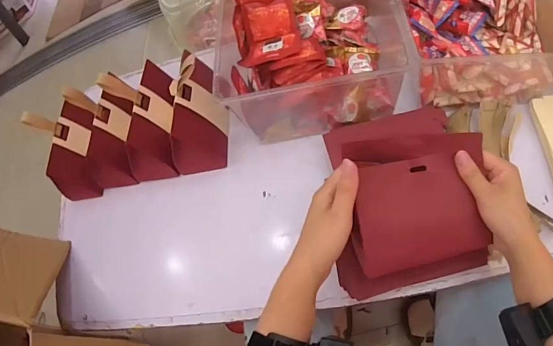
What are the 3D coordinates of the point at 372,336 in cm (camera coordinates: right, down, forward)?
(22.4, 40.5, 89.6)

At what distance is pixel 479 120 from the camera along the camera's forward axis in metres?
0.52

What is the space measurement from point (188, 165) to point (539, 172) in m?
0.54

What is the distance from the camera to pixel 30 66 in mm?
1758

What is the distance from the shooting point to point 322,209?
1.315ft

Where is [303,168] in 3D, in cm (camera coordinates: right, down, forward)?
(4.0, -0.7, 58.2)

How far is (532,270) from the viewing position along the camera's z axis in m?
0.34

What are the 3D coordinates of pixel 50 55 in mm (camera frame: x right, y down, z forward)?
(-1223, -609, 1771)

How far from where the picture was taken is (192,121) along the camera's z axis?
57.8cm

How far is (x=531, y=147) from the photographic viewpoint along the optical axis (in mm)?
508

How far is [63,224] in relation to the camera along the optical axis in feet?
2.13

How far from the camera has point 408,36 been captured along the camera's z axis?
45.6 cm

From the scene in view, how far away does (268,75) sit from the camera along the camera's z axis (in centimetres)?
55.2
